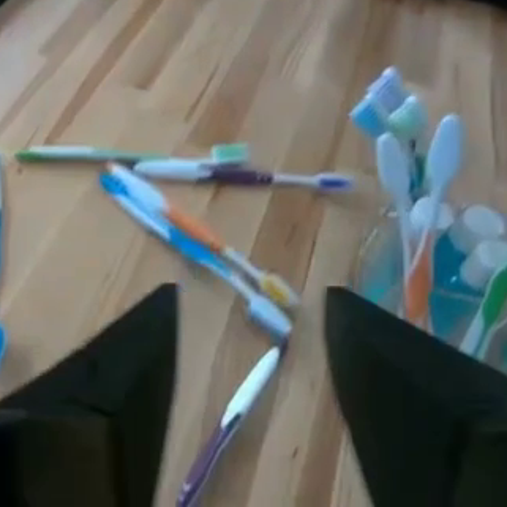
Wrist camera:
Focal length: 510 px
1. In the wrist camera, up or down from the end effector centerline, how far is the purple-and-white brush at <225, 422>?
Down 6.3 inches.
2. Please report the distance between the lens and the purple-and-white brush at <225, 422>.
12.0 inches.
